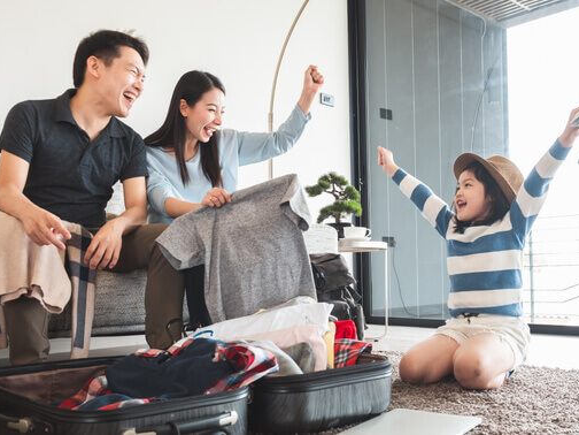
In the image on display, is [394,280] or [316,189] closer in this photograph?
[316,189]

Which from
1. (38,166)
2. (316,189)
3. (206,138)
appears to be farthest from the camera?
(316,189)

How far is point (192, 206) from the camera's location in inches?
75.4

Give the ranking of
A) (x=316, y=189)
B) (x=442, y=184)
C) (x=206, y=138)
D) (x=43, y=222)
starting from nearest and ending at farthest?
(x=43, y=222)
(x=206, y=138)
(x=316, y=189)
(x=442, y=184)

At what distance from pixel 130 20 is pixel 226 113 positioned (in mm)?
747

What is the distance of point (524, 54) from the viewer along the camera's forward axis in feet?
11.1

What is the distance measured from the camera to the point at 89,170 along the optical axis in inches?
74.2

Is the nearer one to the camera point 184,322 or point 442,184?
point 184,322

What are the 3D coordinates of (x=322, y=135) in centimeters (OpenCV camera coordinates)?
(22, -56, 424)

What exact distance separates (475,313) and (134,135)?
1.20m

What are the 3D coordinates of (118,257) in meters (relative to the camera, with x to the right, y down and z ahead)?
(-0.49, 0.11, 1.81)

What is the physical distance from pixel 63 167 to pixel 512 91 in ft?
8.24

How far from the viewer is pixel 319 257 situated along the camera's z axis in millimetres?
2393

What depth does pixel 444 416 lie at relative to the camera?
4.38ft

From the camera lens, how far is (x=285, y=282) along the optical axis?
168 centimetres

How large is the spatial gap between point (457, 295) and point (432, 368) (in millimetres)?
259

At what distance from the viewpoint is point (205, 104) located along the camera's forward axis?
84.3 inches

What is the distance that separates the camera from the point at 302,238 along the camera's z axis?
169cm

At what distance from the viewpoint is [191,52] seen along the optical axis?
350 cm

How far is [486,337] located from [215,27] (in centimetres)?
257

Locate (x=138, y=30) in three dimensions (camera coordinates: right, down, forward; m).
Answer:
(-0.78, -0.96, 3.26)

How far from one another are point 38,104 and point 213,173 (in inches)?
24.6

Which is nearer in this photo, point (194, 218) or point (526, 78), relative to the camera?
point (194, 218)
